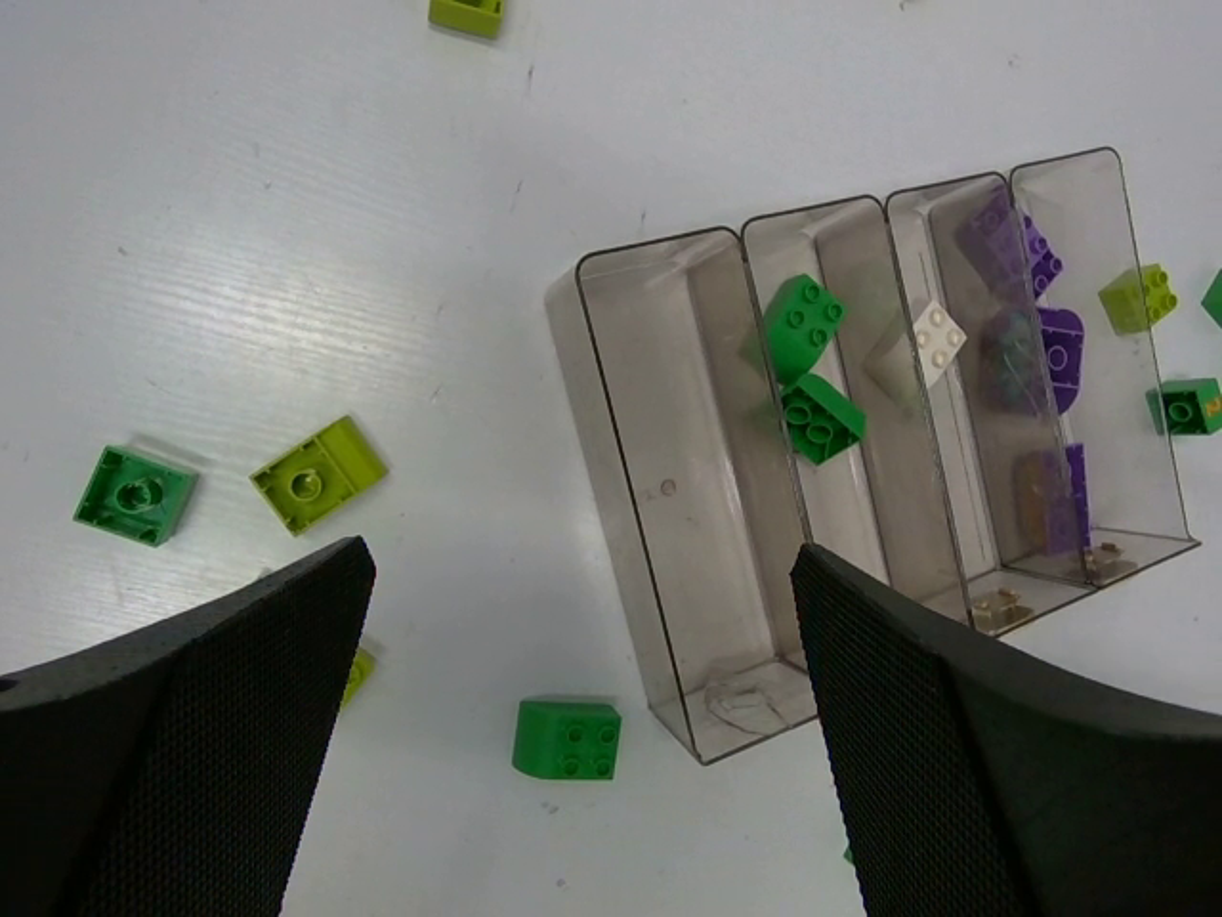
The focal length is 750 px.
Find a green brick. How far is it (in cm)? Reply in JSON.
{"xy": [566, 740], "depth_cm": 35.1}
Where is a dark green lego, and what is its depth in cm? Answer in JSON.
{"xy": [825, 421], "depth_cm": 38.0}
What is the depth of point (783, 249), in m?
0.401
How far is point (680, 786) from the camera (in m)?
0.394
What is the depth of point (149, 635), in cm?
9.2
